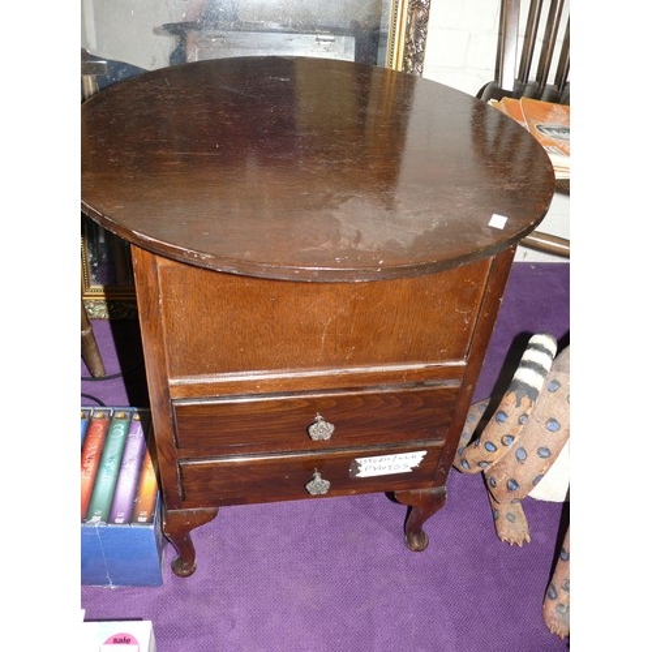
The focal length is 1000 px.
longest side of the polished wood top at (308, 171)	59 centimeters.
